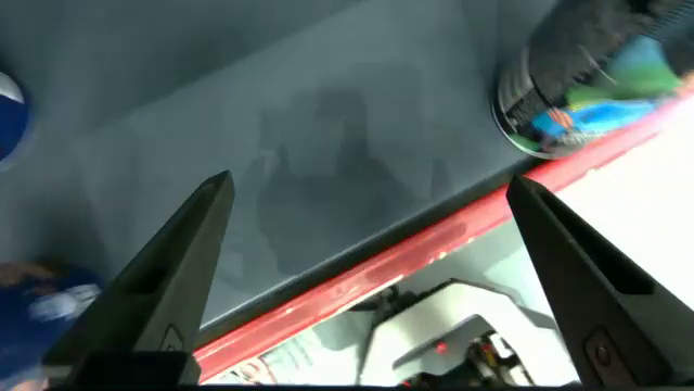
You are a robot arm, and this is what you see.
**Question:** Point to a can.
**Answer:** 574,92

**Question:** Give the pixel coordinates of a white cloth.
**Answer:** Not visible.

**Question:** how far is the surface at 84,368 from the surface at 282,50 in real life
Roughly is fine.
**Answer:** 22 centimetres.

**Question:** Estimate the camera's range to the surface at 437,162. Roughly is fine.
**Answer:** 22 centimetres.

